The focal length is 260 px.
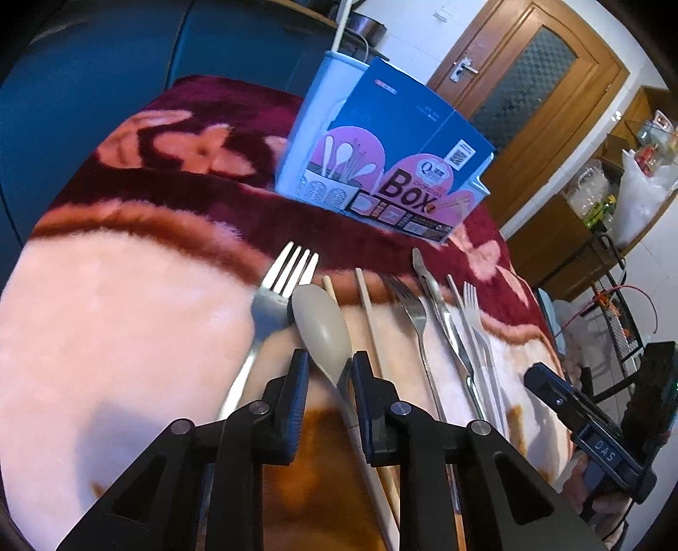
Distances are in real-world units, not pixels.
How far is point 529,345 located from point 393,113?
11.01 inches

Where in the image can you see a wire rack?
(614, 304)

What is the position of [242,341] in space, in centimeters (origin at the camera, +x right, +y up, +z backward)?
(-4.2, -2.4, -11.6)

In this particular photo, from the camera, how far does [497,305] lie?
0.244 metres

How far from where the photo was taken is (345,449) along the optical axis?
0.106 m

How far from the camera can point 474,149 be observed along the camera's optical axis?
161 mm

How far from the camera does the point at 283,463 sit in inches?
2.53

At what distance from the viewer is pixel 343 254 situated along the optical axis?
175 mm

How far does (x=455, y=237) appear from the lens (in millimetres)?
324

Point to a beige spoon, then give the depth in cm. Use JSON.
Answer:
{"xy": [322, 326], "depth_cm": 12.4}

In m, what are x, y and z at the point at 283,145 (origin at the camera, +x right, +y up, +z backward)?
(-0.051, 0.147, -0.233)

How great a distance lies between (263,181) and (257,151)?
4.1 cm

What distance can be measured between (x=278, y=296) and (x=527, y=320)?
1.017 feet

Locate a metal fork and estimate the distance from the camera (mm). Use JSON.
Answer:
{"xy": [284, 279], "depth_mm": 143}

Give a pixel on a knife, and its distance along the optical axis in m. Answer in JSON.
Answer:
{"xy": [440, 309], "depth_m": 0.186}

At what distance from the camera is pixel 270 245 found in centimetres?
15.1

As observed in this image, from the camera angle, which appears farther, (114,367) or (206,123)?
(206,123)

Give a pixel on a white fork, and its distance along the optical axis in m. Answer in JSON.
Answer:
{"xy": [473, 304], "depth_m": 0.212}

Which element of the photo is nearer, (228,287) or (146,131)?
(228,287)

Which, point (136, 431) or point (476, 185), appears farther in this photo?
point (476, 185)

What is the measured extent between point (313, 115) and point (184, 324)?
149 mm

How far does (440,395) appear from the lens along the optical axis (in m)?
0.146
